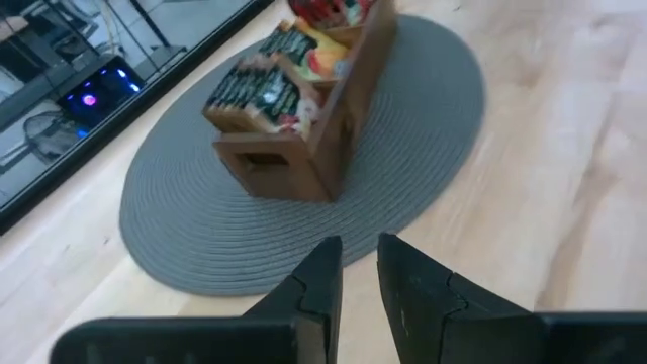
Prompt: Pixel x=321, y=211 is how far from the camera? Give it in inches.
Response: Maybe 9.4 in.

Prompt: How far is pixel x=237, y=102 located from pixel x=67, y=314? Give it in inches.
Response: 8.7 in

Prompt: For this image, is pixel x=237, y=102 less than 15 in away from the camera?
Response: Yes.

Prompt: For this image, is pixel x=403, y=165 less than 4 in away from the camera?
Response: No.

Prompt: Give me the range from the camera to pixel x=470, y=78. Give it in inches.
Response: Depth: 10.7 in.

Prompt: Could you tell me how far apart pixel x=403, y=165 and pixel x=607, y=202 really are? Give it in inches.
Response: Approximately 4.6 in.

